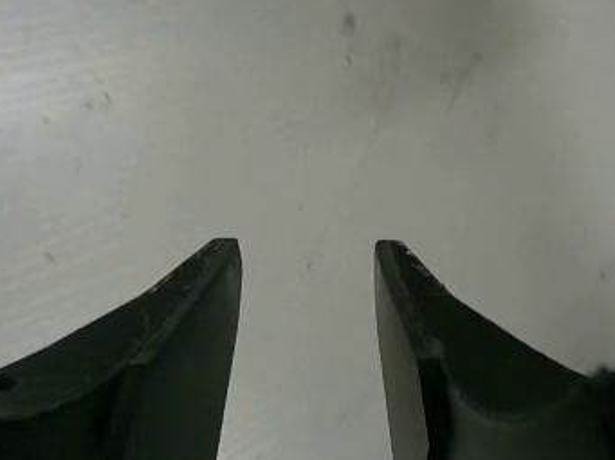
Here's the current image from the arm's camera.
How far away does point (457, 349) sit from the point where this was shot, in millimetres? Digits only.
86
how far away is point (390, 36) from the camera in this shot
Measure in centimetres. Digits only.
34
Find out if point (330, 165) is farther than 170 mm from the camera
Yes
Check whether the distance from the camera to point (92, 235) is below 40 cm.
Yes
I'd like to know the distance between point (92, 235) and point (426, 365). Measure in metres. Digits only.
0.17
